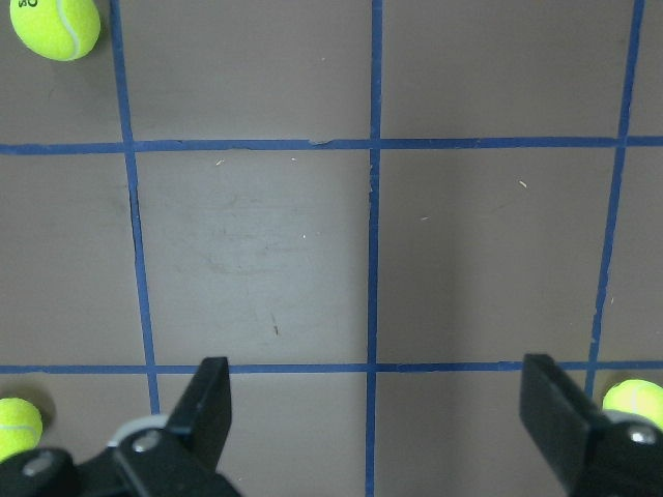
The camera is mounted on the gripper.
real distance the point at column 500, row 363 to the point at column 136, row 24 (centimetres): 49.5
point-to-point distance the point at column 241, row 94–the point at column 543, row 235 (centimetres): 32.8
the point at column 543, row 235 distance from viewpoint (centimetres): 49.0
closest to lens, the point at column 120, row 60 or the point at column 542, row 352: point at column 120, row 60
